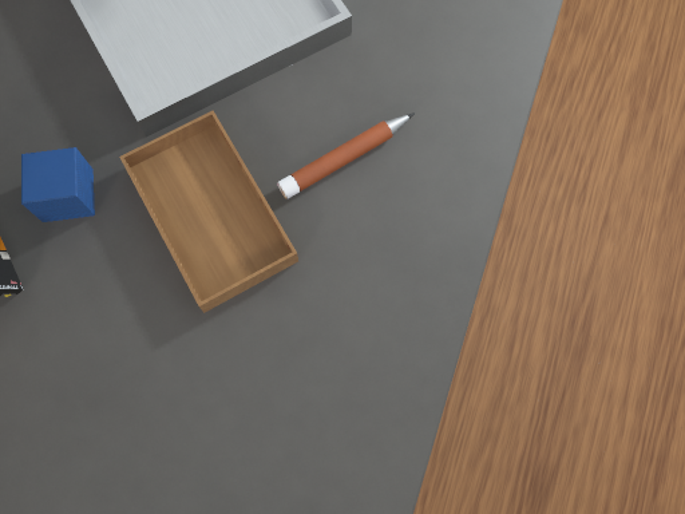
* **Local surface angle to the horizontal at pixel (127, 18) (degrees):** 0°
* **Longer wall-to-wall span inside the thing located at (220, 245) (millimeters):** 157 millimeters
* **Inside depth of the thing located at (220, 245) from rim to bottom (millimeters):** 21 millimeters
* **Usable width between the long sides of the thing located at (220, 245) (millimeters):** 90 millimeters
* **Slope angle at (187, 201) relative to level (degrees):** 0°
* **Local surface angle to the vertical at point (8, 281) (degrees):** 27°
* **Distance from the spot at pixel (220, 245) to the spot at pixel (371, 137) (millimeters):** 173 millimeters
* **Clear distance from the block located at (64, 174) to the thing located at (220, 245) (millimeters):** 31 millimeters
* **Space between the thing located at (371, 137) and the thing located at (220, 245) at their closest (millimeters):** 18 millimeters
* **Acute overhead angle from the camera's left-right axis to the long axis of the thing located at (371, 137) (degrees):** 33°
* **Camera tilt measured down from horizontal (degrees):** 72°
